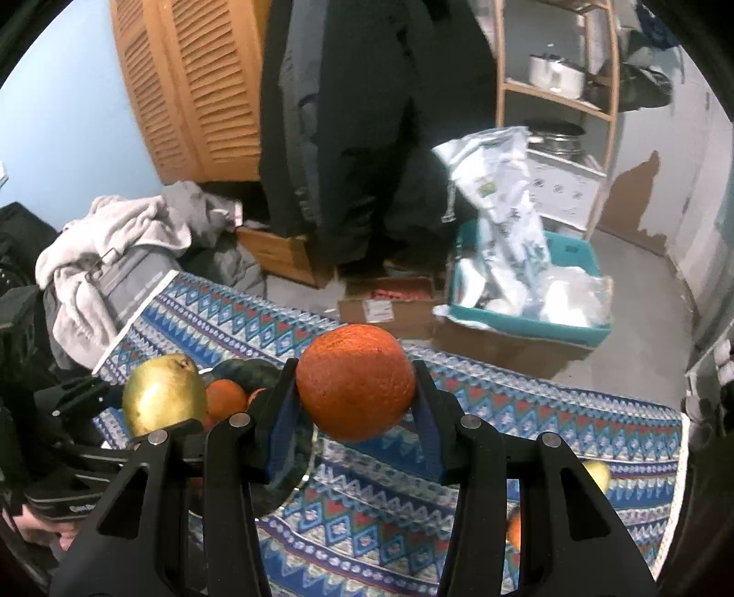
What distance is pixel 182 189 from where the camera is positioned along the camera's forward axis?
75.2 centimetres

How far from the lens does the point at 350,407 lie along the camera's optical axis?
90 millimetres

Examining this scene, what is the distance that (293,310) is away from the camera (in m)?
0.473

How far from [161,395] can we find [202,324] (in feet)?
1.306

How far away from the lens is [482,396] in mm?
334

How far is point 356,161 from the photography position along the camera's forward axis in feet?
1.499

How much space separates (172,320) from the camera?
49.7 cm

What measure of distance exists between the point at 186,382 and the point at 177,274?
1.782 feet

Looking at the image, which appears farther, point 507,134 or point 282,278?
point 282,278

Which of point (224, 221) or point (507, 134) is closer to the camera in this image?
point (507, 134)

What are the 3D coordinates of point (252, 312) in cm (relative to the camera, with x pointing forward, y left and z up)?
(47.9, 18.2, -2.8)

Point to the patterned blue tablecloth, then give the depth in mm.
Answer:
(381, 505), 261 mm

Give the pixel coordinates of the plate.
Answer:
(297, 470)

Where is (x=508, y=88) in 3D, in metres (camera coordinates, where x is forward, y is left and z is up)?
(0.429, -0.341, 0.462)

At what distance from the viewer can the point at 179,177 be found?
2.902ft

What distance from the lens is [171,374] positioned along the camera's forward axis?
0.473ft

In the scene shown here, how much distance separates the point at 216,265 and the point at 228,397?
67.1 centimetres

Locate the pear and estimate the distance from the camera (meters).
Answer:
(163, 397), 0.135 meters

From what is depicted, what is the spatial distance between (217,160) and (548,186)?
3.070 feet

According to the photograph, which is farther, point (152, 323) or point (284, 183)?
point (284, 183)
